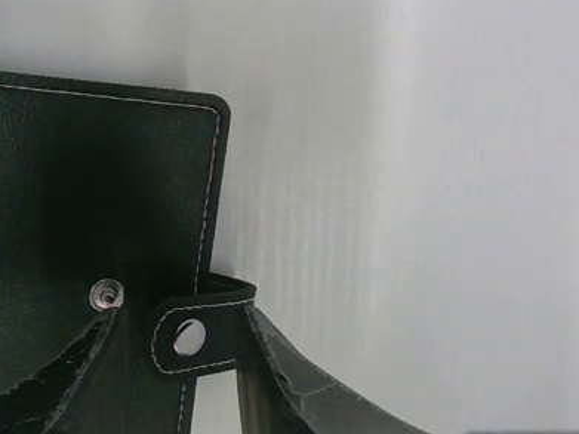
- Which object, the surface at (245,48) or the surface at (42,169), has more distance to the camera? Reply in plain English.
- The more distant is the surface at (245,48).
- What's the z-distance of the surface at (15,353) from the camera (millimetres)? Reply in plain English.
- Estimated at 151 millimetres.
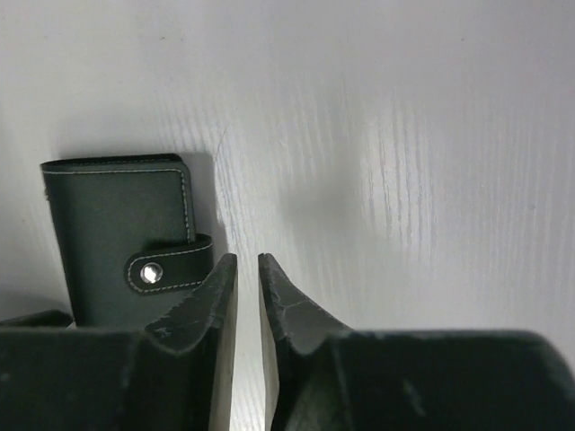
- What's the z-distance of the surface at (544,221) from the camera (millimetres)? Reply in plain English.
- Estimated at 175 millimetres.
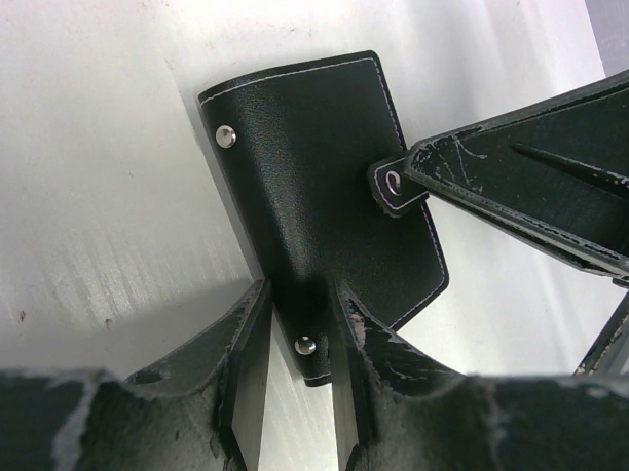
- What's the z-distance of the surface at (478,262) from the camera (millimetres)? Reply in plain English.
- Estimated at 238 millimetres.
